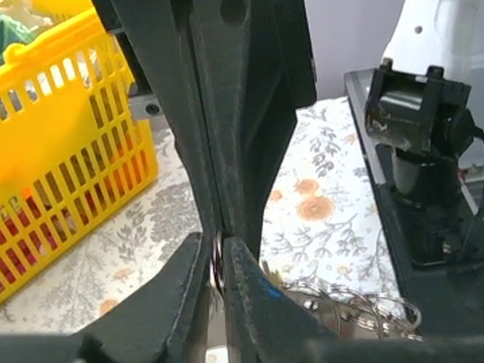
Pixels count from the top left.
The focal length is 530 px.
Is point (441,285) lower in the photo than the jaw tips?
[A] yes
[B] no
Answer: A
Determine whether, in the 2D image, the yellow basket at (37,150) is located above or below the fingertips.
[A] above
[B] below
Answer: A
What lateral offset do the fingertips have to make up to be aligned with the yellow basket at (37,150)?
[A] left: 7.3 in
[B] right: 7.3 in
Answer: A
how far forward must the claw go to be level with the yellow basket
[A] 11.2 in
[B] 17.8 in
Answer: A
